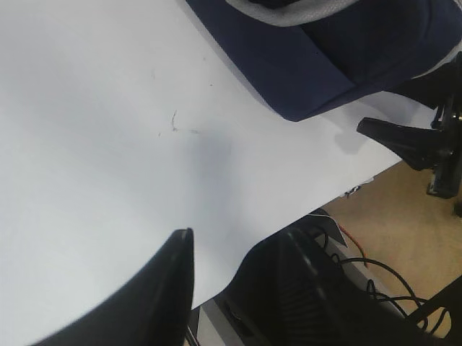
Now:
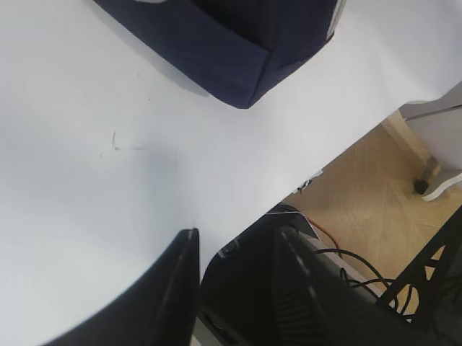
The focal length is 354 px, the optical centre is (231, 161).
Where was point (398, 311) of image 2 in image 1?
[427, 331]
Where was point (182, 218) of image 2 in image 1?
[227, 206]
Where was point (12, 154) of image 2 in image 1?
[78, 122]
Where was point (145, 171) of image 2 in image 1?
[198, 155]
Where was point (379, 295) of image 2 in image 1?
[408, 313]
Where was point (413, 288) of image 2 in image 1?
[446, 312]
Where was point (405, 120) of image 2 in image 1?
hidden
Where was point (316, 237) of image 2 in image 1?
[344, 244]
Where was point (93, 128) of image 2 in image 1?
[155, 107]
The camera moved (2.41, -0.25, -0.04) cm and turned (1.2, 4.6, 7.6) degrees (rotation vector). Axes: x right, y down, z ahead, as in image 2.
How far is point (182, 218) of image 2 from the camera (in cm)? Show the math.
In image 1: (227, 206)
Lens distortion: small
Without the rotation = (227, 206) rotated by (-1.2, -4.6, -7.6) degrees = (205, 216)
Shift in x = 205 - 182 = 23 px
Pixels from centre = 205 - 231 = -26 px
Depth = (focal length * move right - pixels from centre * move ahead) / shift = (354 * 2.41 - (-26) * (-0.04)) / 23 = (853.14 - 1.04) / 23 = 852.1 / 23 = 37.0 cm
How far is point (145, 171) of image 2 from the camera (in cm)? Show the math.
In image 1: (198, 155)
Lens distortion: small
Without the rotation = (198, 155) rotated by (-1.2, -4.6, -7.6) degrees = (169, 169)
Shift in x = 169 - 145 = 24 px
Pixels from centre = 169 - 231 = -62 px
Depth = (focal length * move right - pixels from centre * move ahead) / shift = (354 * 2.41 - (-62) * (-0.04)) / 24 = (853.14 - 2.48) / 24 = 850.66 / 24 = 35.4 cm
